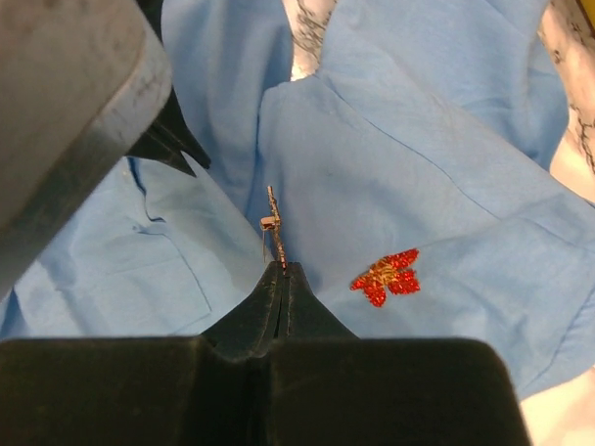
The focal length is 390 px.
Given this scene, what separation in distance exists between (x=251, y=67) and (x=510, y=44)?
146mm

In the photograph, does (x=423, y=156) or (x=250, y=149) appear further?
(x=250, y=149)

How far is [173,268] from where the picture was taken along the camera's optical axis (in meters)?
0.264

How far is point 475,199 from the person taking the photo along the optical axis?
0.652 ft

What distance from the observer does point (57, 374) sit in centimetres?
3.2

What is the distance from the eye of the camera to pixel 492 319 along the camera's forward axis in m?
0.231

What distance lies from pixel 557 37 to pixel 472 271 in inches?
6.21

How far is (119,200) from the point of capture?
0.261 meters

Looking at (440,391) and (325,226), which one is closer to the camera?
(440,391)

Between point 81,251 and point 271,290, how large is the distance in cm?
21.6

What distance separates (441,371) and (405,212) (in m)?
0.173

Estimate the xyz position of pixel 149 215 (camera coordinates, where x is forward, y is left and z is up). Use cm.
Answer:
(25.6, 9.9, 0.5)

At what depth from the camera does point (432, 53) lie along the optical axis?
21.4cm

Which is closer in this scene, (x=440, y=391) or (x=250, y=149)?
(x=440, y=391)

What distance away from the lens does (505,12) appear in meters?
0.203

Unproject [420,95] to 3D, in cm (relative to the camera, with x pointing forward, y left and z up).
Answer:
(19.5, -6.3, 6.5)

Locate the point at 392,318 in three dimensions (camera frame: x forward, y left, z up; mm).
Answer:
(247, -61, -61)

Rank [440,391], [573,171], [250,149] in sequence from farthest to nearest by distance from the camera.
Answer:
[573,171] > [250,149] > [440,391]

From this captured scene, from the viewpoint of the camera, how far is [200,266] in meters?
0.260

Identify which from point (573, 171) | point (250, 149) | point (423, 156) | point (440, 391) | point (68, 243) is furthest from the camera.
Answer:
point (68, 243)

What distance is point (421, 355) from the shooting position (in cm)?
3.3

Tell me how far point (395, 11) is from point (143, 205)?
19.4 cm

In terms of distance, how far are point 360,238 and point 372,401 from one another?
0.168 meters
